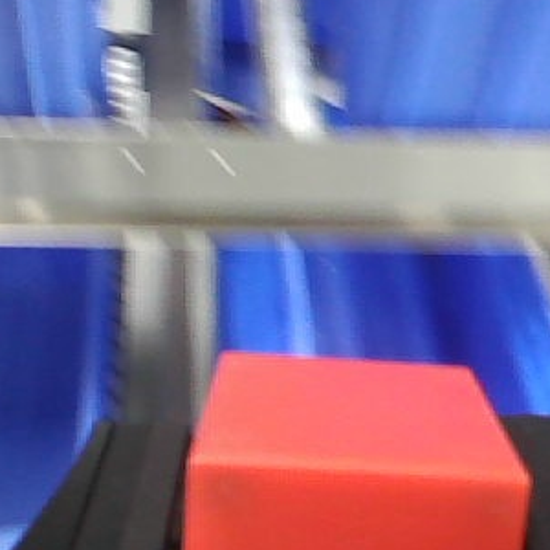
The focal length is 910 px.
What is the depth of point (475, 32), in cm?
60.1
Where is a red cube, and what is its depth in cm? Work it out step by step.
Location: (358, 497)
Edges: (186, 526), (523, 544)
Apparent size = √((523 - 186)² + (544 - 526)²) = 337 px
Real size ≈ 3.3 cm
Distance = focal length · real size / apparent size = 910 · 3.3 / 337 = 8.9 cm
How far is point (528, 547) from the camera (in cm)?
9.1
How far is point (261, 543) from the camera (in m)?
0.089
